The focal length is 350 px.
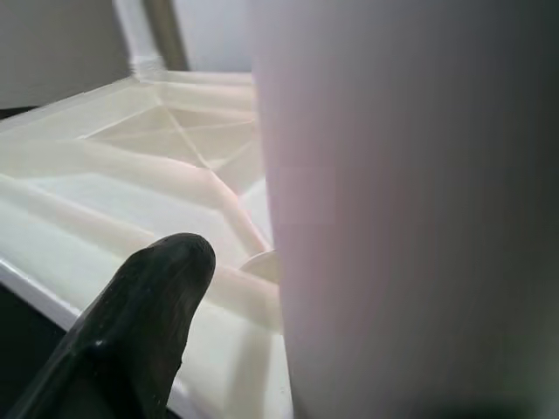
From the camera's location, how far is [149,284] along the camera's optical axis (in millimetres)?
66

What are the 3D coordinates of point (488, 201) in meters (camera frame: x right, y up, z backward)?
(0.027, 0.000, -0.047)

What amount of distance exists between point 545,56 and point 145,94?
501mm

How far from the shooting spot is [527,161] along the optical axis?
44 millimetres

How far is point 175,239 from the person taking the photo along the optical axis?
0.296 feet

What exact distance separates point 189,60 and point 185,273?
20.85 inches

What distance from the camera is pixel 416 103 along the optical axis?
43mm

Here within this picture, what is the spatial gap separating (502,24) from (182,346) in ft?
0.262

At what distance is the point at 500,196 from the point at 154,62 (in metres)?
0.557

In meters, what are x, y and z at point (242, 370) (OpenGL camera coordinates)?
(-0.014, -0.058, -0.123)

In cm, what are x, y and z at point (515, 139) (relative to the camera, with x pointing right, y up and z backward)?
(2.8, 0.8, -4.2)

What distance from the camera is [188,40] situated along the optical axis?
0.528 meters

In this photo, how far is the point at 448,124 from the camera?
0.043 metres

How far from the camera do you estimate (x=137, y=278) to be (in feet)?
0.218

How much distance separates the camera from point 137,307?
0.202ft

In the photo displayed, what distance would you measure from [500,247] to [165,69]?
1.835 feet

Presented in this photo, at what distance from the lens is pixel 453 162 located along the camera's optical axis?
0.149ft
